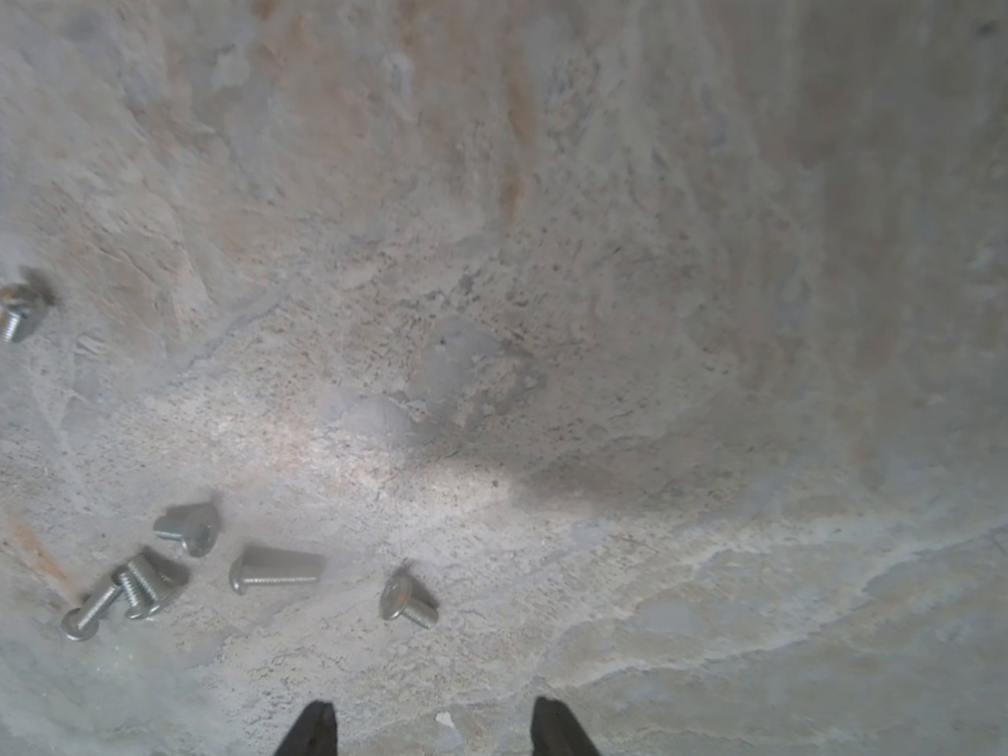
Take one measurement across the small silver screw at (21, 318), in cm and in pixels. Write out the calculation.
Real span ≈ 1.3 cm
Edge pixels: (21, 283), (21, 341)
Span in pixels = 341 - 283 = 58 px
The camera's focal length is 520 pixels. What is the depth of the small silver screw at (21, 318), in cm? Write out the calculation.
Depth = focal length × real span / span in pixels = 520 × 1.3 / 58 = 11.7 cm
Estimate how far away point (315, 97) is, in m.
0.101
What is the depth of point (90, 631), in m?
0.155
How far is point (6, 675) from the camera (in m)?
0.175
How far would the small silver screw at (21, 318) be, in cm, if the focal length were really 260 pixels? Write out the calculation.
Depth = focal length × real span / span in pixels = 260 × 1.3 / 58 = 5.8 cm
